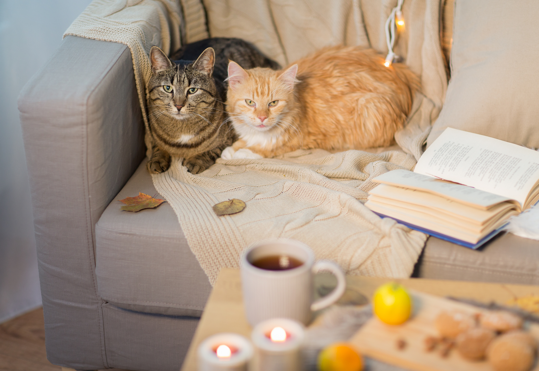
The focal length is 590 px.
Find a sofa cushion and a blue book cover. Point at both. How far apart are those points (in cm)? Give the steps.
Sofa cushion: at (147, 257), depth ≈ 101.3 cm
Blue book cover: at (445, 236), depth ≈ 95.9 cm
Offset in the image plane ≈ 50.1 cm
Depth offset = 101.3 - 95.9 = 5.4 cm
Distance = √(offset in the image plane² + depth offset²) = √(50.1² + 5.4²) = 50.4 cm
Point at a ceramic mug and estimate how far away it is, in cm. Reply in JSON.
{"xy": [284, 282], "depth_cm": 69.6}
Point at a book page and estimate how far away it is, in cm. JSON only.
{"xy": [437, 204], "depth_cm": 95.5}
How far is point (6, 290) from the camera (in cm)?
143.3
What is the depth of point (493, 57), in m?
1.188
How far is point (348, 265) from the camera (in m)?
0.960
